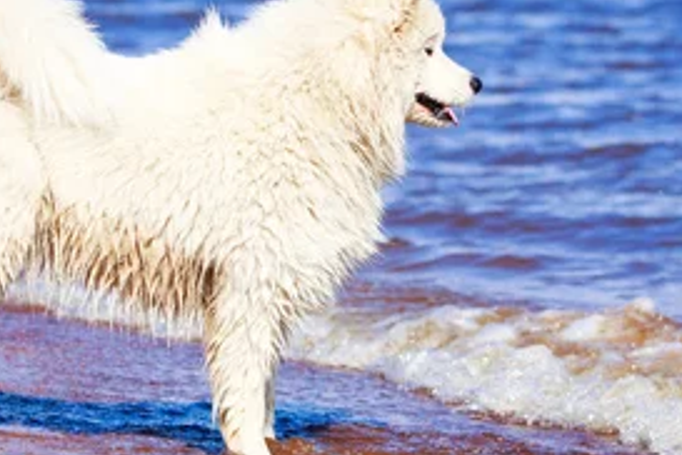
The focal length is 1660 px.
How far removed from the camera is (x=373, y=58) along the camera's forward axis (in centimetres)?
772

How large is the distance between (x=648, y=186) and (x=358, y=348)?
574cm

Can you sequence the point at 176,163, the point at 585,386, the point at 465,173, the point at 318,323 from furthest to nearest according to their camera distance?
the point at 465,173 → the point at 318,323 → the point at 585,386 → the point at 176,163

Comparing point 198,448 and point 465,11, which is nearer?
point 198,448

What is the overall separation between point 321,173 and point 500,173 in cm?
846

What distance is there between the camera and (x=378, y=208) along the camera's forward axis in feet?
25.8

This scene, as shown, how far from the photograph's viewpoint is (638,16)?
99.0ft

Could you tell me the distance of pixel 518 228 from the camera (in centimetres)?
1358

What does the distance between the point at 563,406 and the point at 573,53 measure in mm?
16376

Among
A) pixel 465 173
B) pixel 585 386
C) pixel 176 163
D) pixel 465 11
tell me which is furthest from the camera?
pixel 465 11

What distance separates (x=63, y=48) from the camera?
7.20 m

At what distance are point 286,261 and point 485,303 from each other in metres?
3.87

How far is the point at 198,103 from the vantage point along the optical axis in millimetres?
7545

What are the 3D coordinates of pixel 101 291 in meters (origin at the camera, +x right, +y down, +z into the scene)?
(-1.10, 0.29, 7.68)

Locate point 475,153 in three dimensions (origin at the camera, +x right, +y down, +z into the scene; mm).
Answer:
(1384, -756, 16959)

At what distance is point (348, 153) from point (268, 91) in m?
0.47

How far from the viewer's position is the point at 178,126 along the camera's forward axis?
24.5ft

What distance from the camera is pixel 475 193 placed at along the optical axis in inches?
588

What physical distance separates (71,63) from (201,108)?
0.64m

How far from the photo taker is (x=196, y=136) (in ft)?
24.4

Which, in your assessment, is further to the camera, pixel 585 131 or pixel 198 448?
pixel 585 131

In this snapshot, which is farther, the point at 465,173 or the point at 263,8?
the point at 465,173

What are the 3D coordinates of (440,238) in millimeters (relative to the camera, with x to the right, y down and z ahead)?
(807, 90, 13377)
